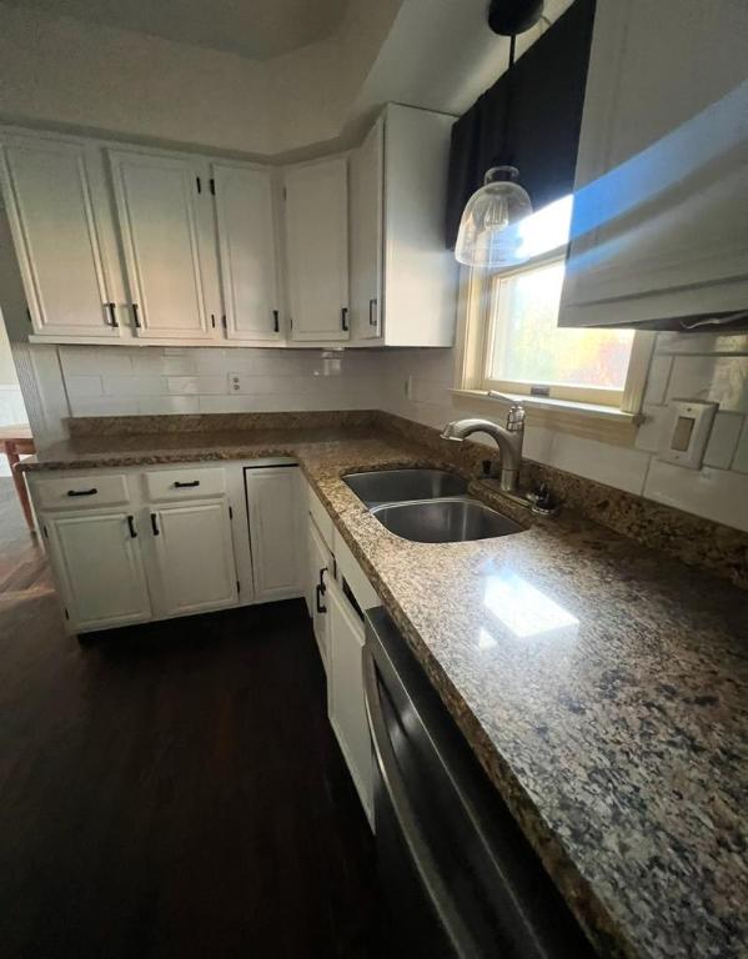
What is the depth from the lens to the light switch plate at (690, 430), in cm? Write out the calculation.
Edge pixels: (700, 400), (680, 466)
Physical size parallel to the image plane ~ 14.0 cm
Size in pixels = sqrt((700 - 680)**2 + (466 - 400)**2) = 69 px
Focal length ~ 390 px
Depth = focal length * physical size / size in pixels = 390 * 14.0 / 69 = 79.1 cm
